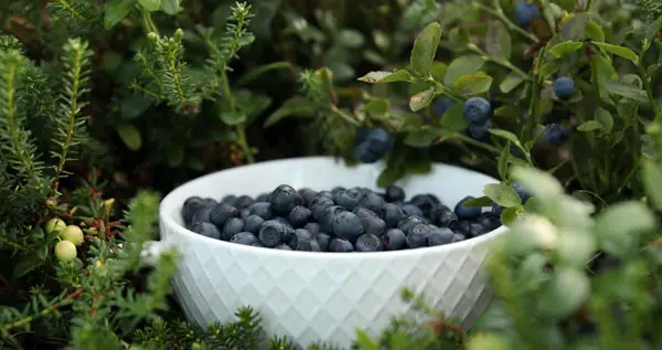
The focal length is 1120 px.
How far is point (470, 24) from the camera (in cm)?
43.5
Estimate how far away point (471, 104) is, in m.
0.388
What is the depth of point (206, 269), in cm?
34.0
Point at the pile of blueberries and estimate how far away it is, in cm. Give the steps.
Pixel: (337, 220)
Opposite edges: (182, 215), (500, 222)
Size in pixels = √((500 − 182)² + (222 − 215)²) = 318 px
Real size ≈ 10.4 cm
Distance = focal length × real size ÷ size in pixels = 1120 × 10.4 ÷ 318 = 36.6 cm
